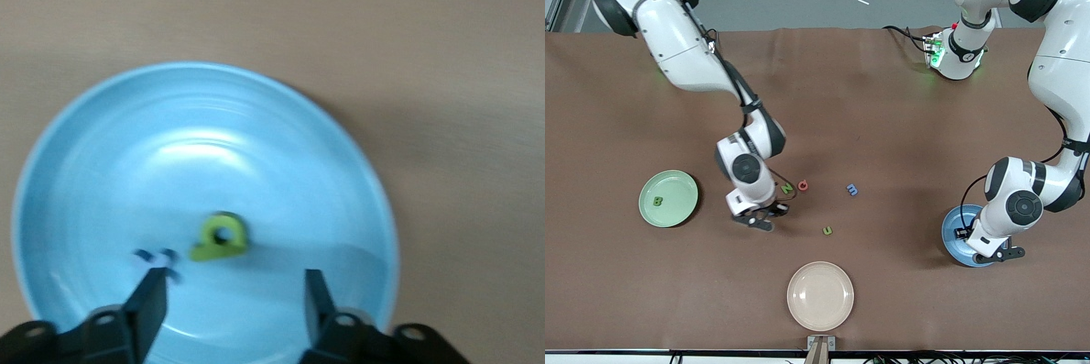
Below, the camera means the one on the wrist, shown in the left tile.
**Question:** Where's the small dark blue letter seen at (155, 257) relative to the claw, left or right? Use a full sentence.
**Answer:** Relative to the gripper, the small dark blue letter seen at (155, 257) is on the left.

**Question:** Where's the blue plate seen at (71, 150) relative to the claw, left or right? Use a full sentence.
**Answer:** Relative to the gripper, the blue plate seen at (71, 150) is on the left.

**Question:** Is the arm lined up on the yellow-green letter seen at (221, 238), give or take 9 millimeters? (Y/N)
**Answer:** N

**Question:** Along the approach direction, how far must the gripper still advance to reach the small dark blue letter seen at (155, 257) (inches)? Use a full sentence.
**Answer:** Projected onto the approach axis, the distance from the fingertips to the small dark blue letter seen at (155, 257) comes to 1.4 inches.

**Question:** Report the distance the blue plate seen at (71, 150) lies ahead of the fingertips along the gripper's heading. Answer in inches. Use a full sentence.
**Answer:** In the gripper's forward direction, the gap from the tips to the blue plate seen at (71, 150) measures 1.0 inches.

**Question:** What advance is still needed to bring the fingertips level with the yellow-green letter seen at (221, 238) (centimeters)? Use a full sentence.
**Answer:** In the pointing direction, the distance still to close between the jaws and the yellow-green letter seen at (221, 238) is 3.1 centimeters.

